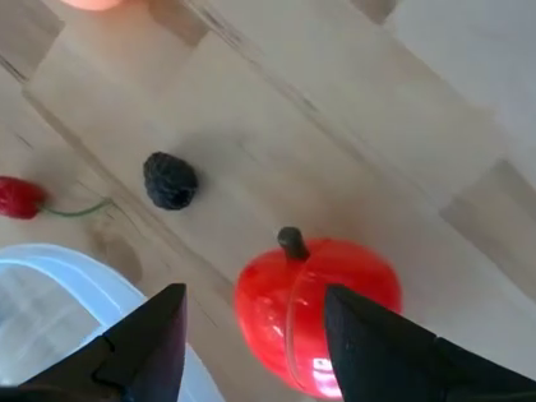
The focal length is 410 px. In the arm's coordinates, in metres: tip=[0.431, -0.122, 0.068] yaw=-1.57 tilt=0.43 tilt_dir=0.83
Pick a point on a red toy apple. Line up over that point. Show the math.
Red toy apple: pixel (282, 282)
Spot straight below the gripper: (285, 284)
Gap right in the picture ≈ -0.002 m
Gap up in the picture ≈ 0.001 m
Picture right, in the arm's axes = (cos(yaw), sin(yaw)) = (cos(-1.57), sin(-1.57)) = (0.001, -1.000)
Picture up, in the arm's axes = (-sin(yaw), cos(yaw)) = (1.000, 0.001)
Move = gap right × picture right + gap up × picture up = -0.002 × (0.001, -1.000) + 0.001 × (1.000, 0.001) = (0.001, 0.002) m
New position = tip + move = (0.431, -0.122) + (0.001, 0.002) = (0.432, -0.120) m
Distance to move = √(0.001² + 0.002²) = 0.002 m
Lined up already (within 0.02 m)? 0.002 < 0.02, so yes
